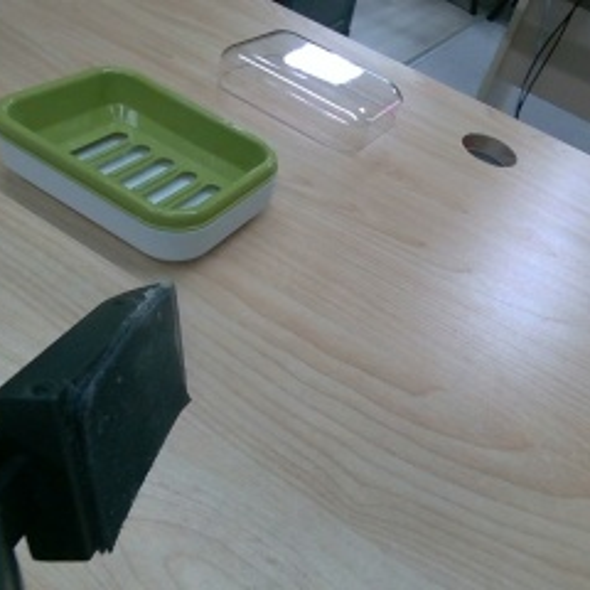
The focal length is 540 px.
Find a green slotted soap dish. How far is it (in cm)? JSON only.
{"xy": [165, 175], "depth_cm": 30.3}
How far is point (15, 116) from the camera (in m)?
0.27
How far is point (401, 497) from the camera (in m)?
0.22
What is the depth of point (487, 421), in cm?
25.5
